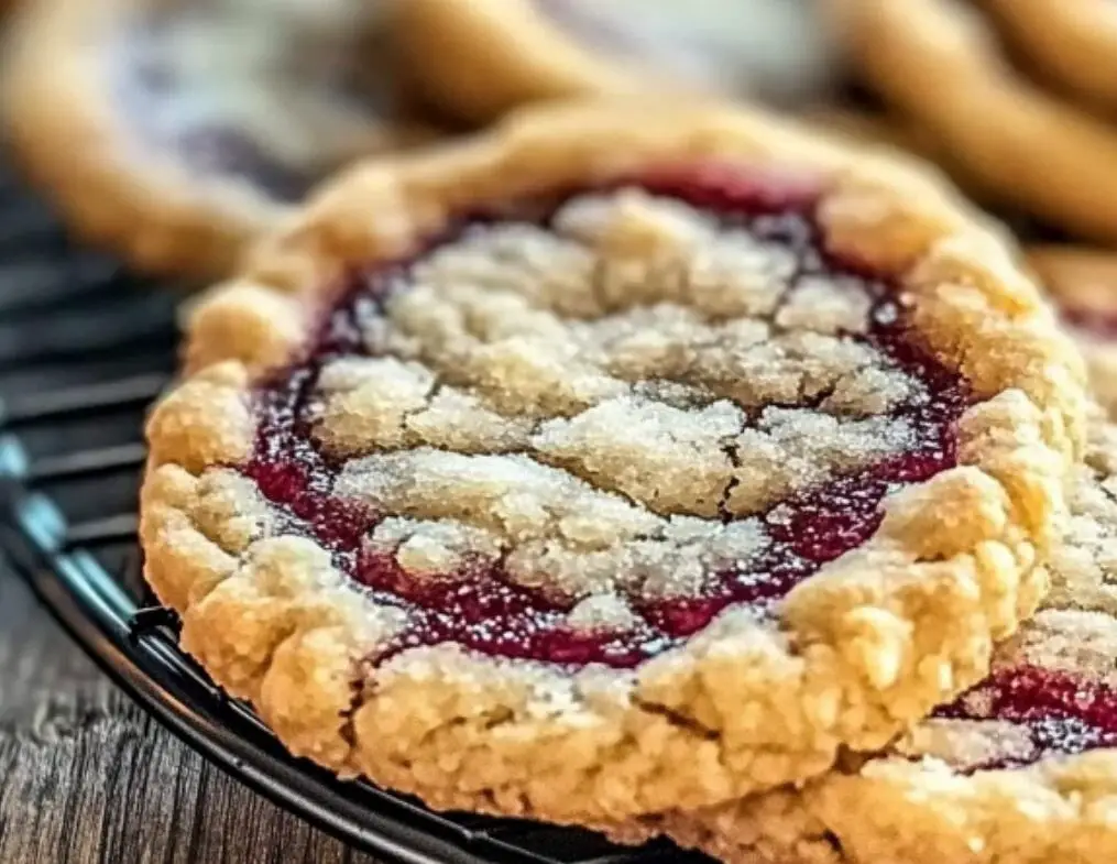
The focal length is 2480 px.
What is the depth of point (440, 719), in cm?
20.2
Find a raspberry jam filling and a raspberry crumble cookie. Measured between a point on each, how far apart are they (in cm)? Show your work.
Raspberry jam filling: pixel (544, 611), depth: about 21.1 cm
Raspberry crumble cookie: pixel (611, 459), depth: about 22.1 cm
Gap across the image: about 1.4 cm
Depth gap = 22.1 - 21.1 = 1.0 cm
Straight-line distance = sqrt(gap across the image^2 + depth gap^2) = sqrt(1.4^2 + 1.0^2) = 1.7 cm
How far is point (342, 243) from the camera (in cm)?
25.2
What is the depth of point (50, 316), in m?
0.295
